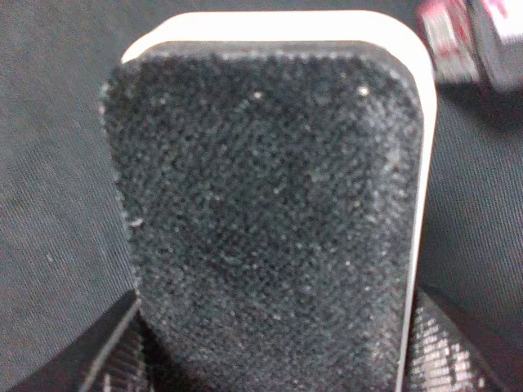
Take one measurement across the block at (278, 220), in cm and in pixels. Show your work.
Real size ≈ 4.9 cm
Opposite edges: (125, 220), (412, 220)
Size in pixels = 412 - 125 = 287 px
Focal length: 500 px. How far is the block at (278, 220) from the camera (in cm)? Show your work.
Depth = focal length × real size / size in pixels = 500 × 4.9 / 287 = 8.5 cm
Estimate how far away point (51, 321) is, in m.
0.30
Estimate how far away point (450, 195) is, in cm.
29.0
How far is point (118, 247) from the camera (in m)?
0.29
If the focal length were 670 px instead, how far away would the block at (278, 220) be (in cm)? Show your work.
Depth = focal length × real size / size in pixels = 670 × 4.9 / 287 = 11.4 cm
